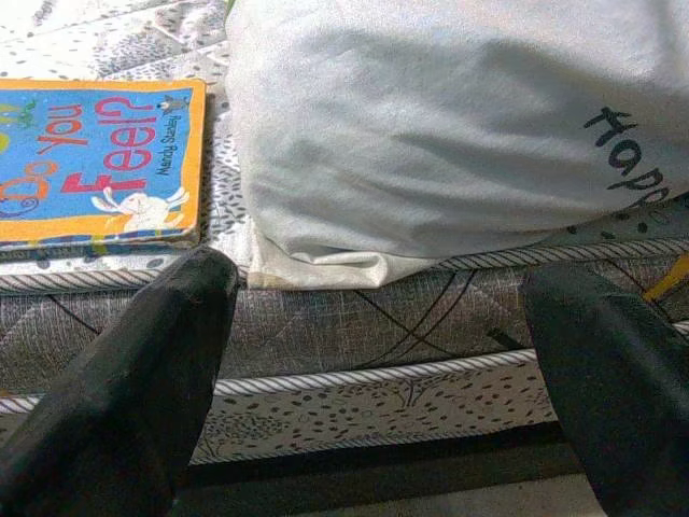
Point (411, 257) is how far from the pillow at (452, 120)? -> Around 2.7 inches
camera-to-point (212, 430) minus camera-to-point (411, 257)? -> Around 3.3 inches
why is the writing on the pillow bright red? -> the writing on the pillow is actually dark, not red.
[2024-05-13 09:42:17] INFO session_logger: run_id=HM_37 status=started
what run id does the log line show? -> HM_37
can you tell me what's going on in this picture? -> two black gripper fingers reach toward the edge of a mattress with a white pillow and a colorful kids' book on it.
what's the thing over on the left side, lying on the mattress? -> a children's book
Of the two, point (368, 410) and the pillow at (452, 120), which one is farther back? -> Point (368, 410)
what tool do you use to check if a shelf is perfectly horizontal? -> a spirit level
